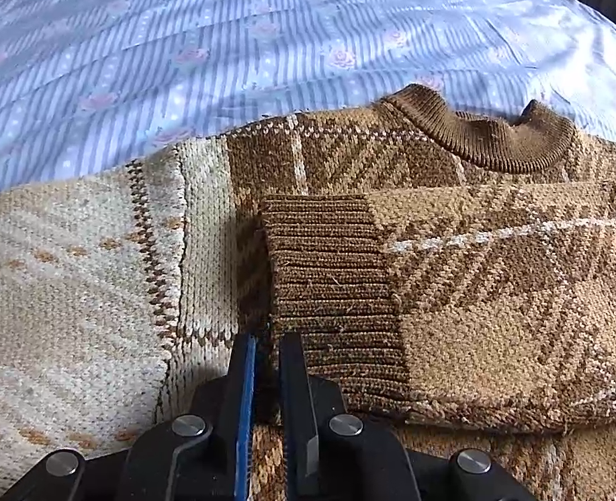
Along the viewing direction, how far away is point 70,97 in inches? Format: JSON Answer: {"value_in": 8.4}
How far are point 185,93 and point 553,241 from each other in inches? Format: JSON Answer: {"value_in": 8.2}
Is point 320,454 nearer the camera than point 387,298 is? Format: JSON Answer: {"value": true}
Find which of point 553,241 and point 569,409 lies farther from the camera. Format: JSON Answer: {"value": "point 553,241"}
